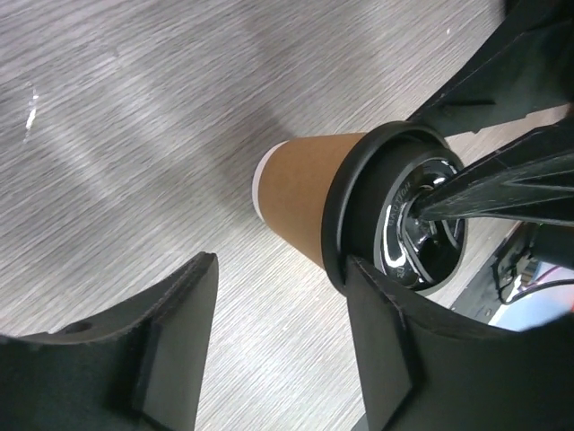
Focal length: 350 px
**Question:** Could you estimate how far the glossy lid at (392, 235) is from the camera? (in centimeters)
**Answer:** 14.6

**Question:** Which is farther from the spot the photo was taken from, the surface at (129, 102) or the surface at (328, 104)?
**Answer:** surface at (328, 104)

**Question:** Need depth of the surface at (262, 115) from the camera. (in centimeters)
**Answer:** 21.2

